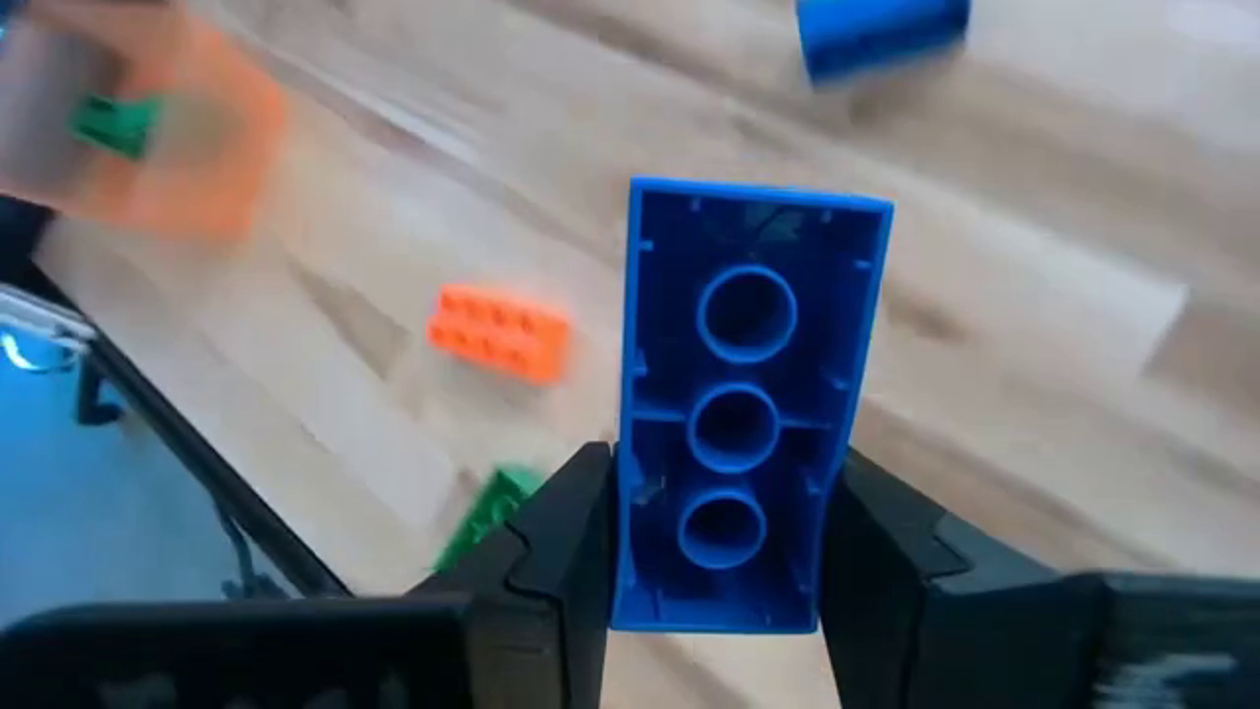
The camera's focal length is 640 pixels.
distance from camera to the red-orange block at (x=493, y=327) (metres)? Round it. It's about 0.31 m away.
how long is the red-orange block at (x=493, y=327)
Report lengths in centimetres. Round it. That's around 7 cm.
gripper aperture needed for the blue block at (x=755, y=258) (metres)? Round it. Best guess: 0.03 m.
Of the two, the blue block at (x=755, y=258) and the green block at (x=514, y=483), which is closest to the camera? Pretty sure it's the blue block.
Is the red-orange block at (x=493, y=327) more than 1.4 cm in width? yes
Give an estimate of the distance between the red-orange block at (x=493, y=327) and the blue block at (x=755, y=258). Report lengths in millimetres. About 242 mm apart.
